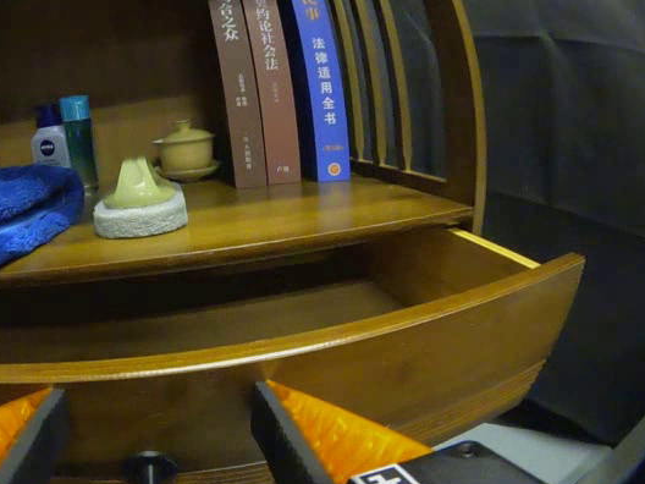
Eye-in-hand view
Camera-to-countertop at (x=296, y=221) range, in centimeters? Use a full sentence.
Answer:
Looking through the camera, the countertop at (x=296, y=221) is about 29.3 centimetres away.
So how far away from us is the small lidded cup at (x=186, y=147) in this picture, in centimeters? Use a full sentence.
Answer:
The camera sees the small lidded cup at (x=186, y=147) at a depth of 43.9 centimetres.
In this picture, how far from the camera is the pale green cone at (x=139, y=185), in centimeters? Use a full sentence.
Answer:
The depth at the pale green cone at (x=139, y=185) is 26.6 centimetres.
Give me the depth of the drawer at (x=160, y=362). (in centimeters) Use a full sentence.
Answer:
The depth at the drawer at (x=160, y=362) is 13.0 centimetres.
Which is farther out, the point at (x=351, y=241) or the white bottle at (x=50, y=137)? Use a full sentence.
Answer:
Looking at the point at (x=351, y=241) and the white bottle at (x=50, y=137), the one further back is the white bottle at (x=50, y=137).
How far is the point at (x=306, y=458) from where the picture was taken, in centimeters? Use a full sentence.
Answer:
The depth of the point at (x=306, y=458) is 9.2 centimetres.
